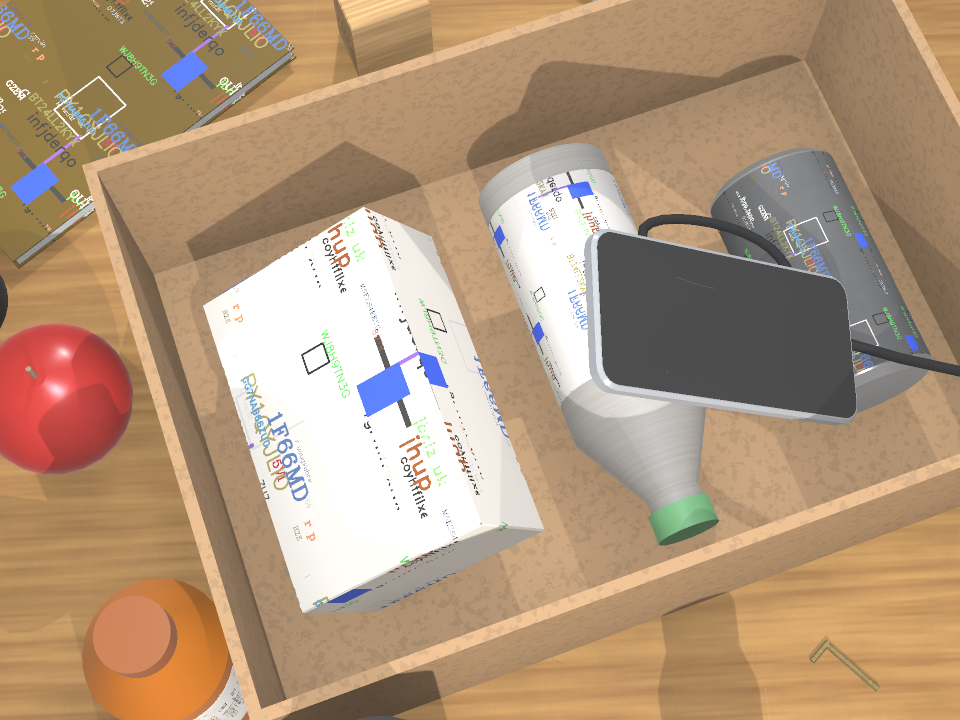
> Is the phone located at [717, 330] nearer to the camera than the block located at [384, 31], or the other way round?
the phone
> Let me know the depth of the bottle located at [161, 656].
~22.3 inches
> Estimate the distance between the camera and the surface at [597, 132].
~31.2 inches
